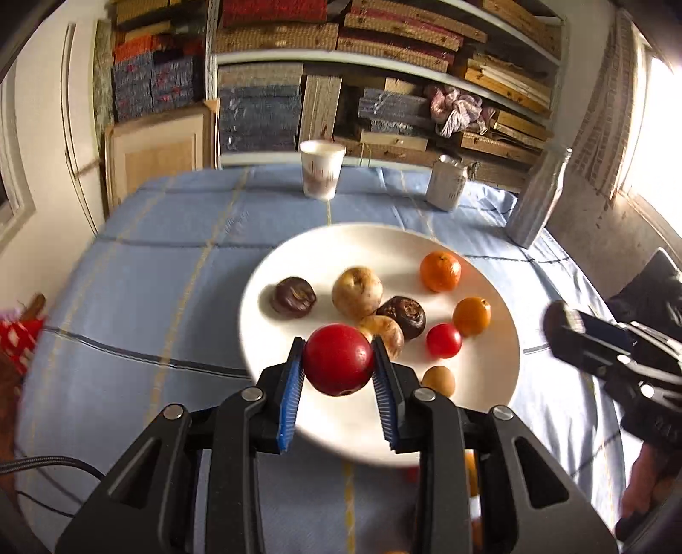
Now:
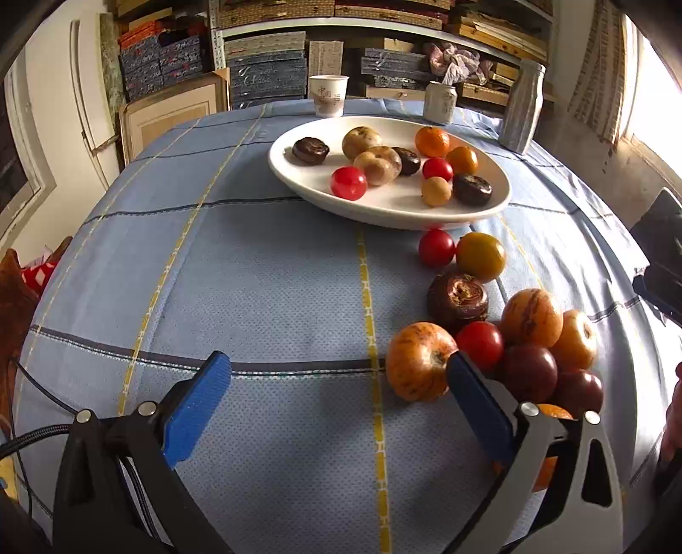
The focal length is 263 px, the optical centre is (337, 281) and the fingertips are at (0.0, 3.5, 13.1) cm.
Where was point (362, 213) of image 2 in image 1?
[352, 452]
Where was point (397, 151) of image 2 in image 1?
[399, 315]
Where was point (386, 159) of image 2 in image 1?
[386, 344]
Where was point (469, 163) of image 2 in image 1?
[482, 325]
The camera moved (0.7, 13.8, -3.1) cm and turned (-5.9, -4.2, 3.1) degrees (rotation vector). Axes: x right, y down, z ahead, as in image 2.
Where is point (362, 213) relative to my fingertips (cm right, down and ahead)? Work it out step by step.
Match in image 1: (352, 452)
Lens distortion: too large to triangulate
Estimated depth ≈ 17.4 cm
Right of the camera = (x - centre x) × depth / focal length = (362 - 337) × 17.4 / 263 = 1.7 cm
Down from the camera = (y - centre y) × depth / focal length = (213 - 281) × 17.4 / 263 = -4.5 cm
From the fingertips = (right, down, depth) - fingertips = (1.7, -4.5, 17.4) - (0.0, 3.5, 13.1) = (1.7, -8.0, 4.3) cm
Would the fingertips close on that exact spot? no
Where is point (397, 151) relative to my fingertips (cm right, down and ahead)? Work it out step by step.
Match in image 1: (399, 315)
Lens distortion: too large to triangulate
Estimated depth ≈ 24.9 cm
Right of the camera ≈ 6.4 cm
Down from the camera ≈ -13.7 cm
From the fingertips = (right, down, depth) - fingertips = (6.4, -13.7, 24.9) - (0.0, 3.5, 13.1) = (6.4, -17.2, 11.8) cm
Would the fingertips close on that exact spot? no
